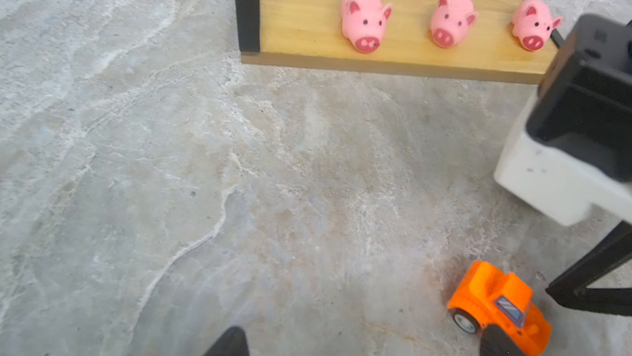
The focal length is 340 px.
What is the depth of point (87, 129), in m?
0.175
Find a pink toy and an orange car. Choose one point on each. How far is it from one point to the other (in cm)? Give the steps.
Pink toy: at (367, 15), depth ≈ 22.9 cm
Orange car: at (491, 297), depth ≈ 15.6 cm
Offset across the image ≈ 15.8 cm
Depth offset = 22.9 − 15.6 = 7.3 cm
Distance = √(offset across the image² + depth offset²) = √(15.8² + 7.3²) = 17.4 cm
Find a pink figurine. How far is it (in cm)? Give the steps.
Location: (534, 23)
Opposite edges: (515, 11), (549, 37)
Apparent span = √((549 − 515)² + (37 − 11)²) = 43 px
True span ≈ 3.6 cm
Depth = focal length × true span / apparent span = 340 × 3.6 / 43 = 28.5 cm
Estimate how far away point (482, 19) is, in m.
0.313
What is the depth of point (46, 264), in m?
0.140
